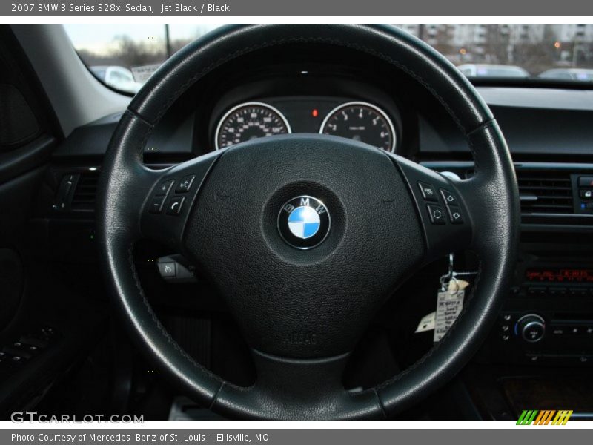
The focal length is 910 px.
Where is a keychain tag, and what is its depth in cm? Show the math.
Position in the image: (448, 307)
Edge pixels: (434, 342), (459, 279)
Size in the image = √((459 − 434)² + (342 − 279)²) = 68 px
Actual size ≈ 6.9 cm
Depth = focal length × actual size / size in the image = 910 × 6.9 / 68 = 92.3 cm
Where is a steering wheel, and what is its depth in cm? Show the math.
Position in the image: (307, 232)
Edge pixels: (97, 229), (515, 238)
Size in the image = √((515 − 97)² + (238 − 229)²) = 418 px
Actual size ≈ 37.5 cm
Depth = focal length × actual size / size in the image = 910 × 37.5 / 418 = 81.6 cm
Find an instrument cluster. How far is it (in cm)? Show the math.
Position in the image: (307, 120)
Edge pixels: (217, 120), (395, 120)
Size in the image = 395 − 217 = 178 px
Actual size ≈ 24.4 cm
Depth = focal length × actual size / size in the image = 910 × 24.4 / 178 = 124.7 cm
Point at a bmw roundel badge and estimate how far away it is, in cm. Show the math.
Position in the image: (304, 222)
Edge pixels: (300, 248), (307, 196)
Size in the image = √((307 − 300)² + (248 − 196)²) = 52 px
Actual size ≈ 4.7 cm
Depth = focal length × actual size / size in the image = 910 × 4.7 / 52 = 82.2 cm
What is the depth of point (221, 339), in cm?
145.1
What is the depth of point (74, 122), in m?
1.230
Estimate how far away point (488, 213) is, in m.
0.825
